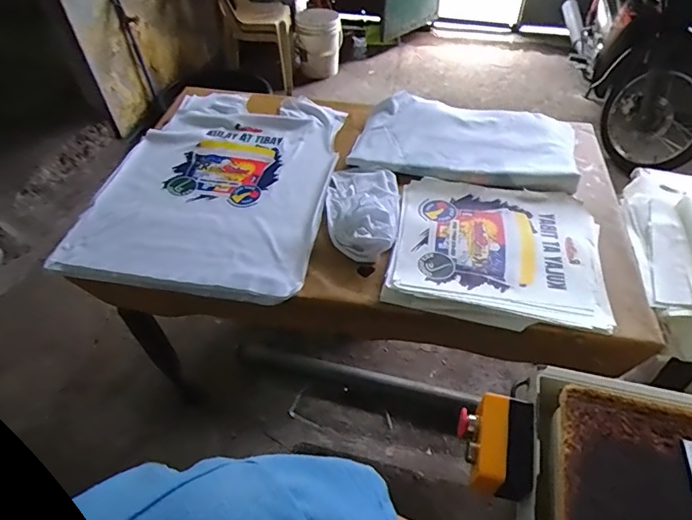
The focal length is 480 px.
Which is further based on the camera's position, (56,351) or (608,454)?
(56,351)

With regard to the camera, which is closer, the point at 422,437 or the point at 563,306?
the point at 563,306

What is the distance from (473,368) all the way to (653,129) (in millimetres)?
1595

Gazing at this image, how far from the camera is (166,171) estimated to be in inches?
47.10

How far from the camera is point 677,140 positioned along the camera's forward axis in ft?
7.336

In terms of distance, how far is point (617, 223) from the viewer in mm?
1048

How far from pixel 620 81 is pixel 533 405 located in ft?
7.739

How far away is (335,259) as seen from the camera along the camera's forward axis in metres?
1.012

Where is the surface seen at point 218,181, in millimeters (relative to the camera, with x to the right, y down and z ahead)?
(-314, -192, 1171)

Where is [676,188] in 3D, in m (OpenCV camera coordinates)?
(0.806, -0.175, 1.163)

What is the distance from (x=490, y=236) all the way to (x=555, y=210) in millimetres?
177

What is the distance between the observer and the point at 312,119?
1324 millimetres

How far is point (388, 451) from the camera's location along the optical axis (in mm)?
1449

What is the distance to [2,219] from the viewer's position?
1995 mm

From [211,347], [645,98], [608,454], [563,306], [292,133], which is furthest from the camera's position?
[645,98]

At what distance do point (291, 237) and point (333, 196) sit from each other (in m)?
0.154

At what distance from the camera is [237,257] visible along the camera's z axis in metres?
1.011

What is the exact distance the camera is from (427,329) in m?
0.945

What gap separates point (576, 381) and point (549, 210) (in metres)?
0.542

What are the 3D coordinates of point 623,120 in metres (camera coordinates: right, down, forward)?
(1.412, -0.710, 2.428)

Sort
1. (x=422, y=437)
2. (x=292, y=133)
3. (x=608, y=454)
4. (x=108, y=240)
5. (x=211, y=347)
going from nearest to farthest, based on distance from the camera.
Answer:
(x=608, y=454) < (x=108, y=240) < (x=292, y=133) < (x=422, y=437) < (x=211, y=347)

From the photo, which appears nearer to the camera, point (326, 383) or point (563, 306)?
point (563, 306)

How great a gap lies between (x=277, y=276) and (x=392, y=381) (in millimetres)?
791
